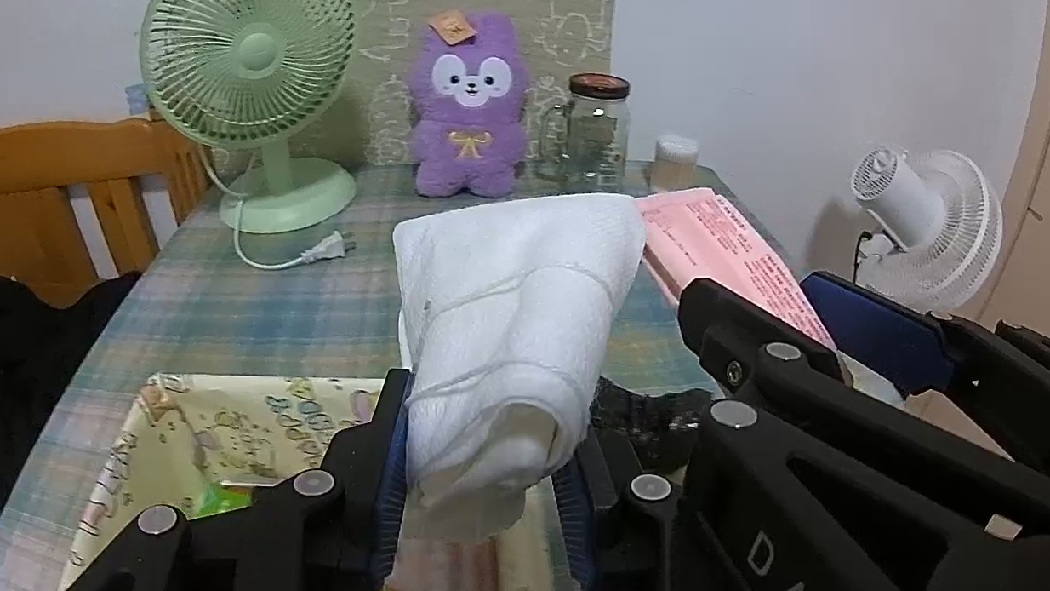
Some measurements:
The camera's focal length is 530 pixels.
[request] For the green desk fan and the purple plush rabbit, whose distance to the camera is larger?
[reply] The purple plush rabbit, it's more distant.
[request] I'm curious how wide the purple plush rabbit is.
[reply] My estimate is 12.7 centimetres.
